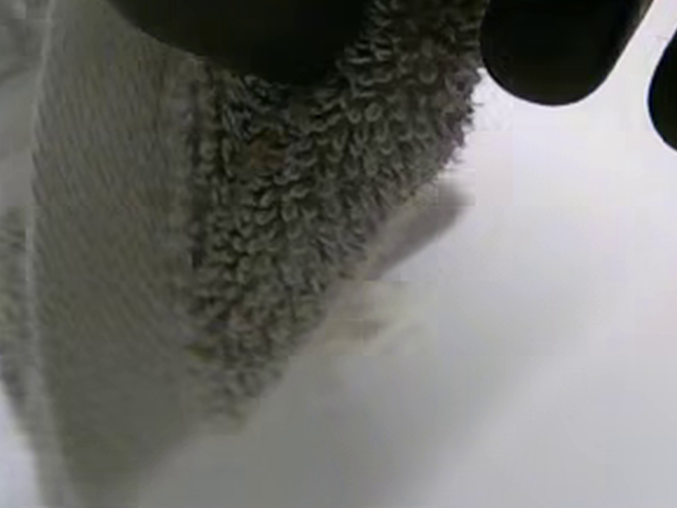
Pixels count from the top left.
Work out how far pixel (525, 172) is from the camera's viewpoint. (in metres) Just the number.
0.386
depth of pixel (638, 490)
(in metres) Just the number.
0.333
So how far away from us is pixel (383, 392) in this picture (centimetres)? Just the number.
31.0
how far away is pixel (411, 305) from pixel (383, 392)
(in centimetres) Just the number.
3.6
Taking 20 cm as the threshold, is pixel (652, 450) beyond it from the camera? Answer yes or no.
Yes
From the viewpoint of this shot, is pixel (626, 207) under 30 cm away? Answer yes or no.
No
